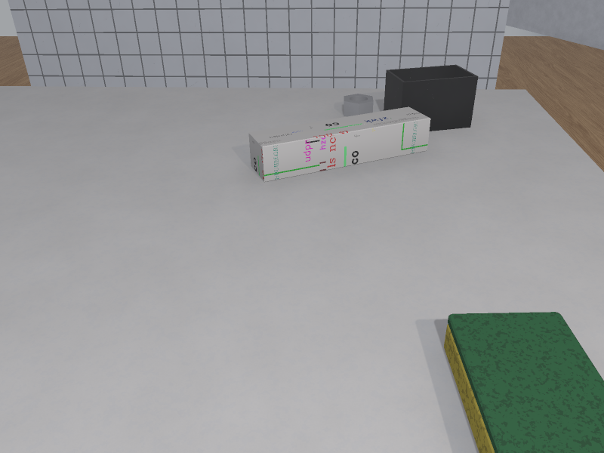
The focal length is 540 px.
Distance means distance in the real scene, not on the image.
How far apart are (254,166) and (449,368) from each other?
12.63 inches

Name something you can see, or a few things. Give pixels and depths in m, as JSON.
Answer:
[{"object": "nut", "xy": [357, 104], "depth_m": 0.706}, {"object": "bin", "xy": [433, 94], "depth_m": 0.648}, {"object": "box", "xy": [337, 143], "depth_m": 0.566}]

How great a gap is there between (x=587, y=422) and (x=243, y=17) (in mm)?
910

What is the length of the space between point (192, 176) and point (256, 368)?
290mm

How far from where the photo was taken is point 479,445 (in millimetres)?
275

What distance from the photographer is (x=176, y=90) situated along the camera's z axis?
84.1cm

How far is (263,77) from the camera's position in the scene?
104.9cm

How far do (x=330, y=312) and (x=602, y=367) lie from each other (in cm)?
17.1

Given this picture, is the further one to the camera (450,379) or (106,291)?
(106,291)

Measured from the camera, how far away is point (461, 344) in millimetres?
308

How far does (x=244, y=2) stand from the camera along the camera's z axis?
38.66 inches

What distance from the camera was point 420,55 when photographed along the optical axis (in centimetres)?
100.5

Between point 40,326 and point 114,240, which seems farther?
point 114,240

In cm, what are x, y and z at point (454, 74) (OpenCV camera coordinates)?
(19.7, -19.6, 69.9)

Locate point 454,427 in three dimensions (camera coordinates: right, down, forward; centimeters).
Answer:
(8.2, 10.8, 29.2)

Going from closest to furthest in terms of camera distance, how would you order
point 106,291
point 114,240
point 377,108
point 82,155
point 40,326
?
point 40,326 → point 106,291 → point 114,240 → point 82,155 → point 377,108

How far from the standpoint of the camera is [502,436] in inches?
10.02

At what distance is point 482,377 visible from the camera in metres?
0.287
